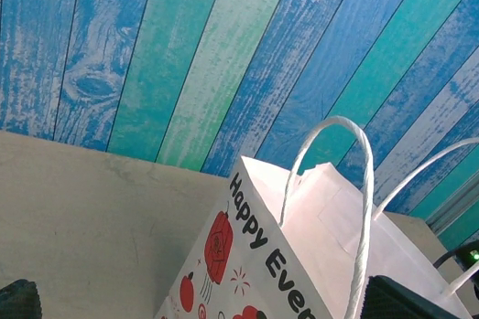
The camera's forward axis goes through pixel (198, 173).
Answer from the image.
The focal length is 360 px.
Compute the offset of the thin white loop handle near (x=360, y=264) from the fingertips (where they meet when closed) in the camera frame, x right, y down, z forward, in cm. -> (6.9, 0.6, 5.8)
